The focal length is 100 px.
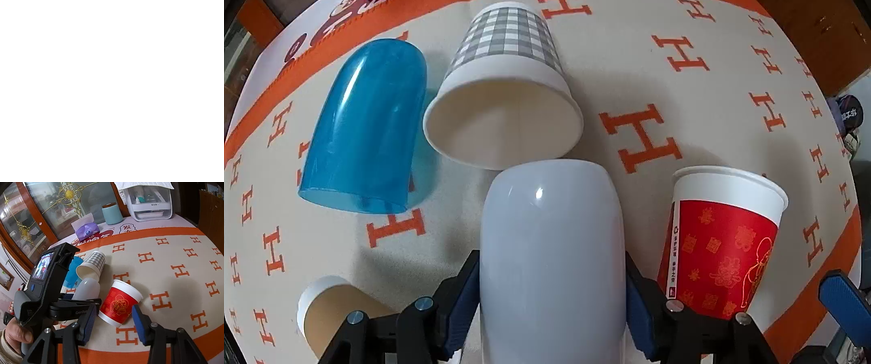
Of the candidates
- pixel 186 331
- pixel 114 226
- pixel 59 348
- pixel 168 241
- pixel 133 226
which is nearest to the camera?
pixel 186 331

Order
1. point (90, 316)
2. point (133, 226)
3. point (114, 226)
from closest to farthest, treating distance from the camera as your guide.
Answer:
point (90, 316) → point (133, 226) → point (114, 226)

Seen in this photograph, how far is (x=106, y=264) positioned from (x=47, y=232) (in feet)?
2.443

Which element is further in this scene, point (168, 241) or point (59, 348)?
point (168, 241)

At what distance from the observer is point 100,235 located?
485 millimetres

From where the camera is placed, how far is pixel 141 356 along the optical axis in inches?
4.88

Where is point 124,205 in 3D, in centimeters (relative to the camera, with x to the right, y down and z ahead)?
(8.1, -46.0, 52.1)

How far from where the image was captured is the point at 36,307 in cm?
7.6

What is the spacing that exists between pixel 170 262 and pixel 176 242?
4.60 inches

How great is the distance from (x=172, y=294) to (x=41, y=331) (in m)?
0.256

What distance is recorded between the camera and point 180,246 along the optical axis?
0.269 meters

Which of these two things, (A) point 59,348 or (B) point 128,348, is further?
(A) point 59,348

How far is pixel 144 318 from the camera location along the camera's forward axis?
8.3 cm

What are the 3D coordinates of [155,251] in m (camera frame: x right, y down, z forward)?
(0.143, -0.074, 0.288)

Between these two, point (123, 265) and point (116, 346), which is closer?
point (116, 346)

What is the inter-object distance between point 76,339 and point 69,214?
0.802 metres

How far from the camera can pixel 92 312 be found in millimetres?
96

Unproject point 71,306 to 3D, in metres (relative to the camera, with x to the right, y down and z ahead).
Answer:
(-0.052, 0.042, 0.109)

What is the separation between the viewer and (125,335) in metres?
0.164

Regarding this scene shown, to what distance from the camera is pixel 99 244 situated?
0.415 meters

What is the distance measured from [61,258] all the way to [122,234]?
36.2cm

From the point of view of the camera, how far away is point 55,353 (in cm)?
4.6

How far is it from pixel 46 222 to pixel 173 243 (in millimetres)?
902
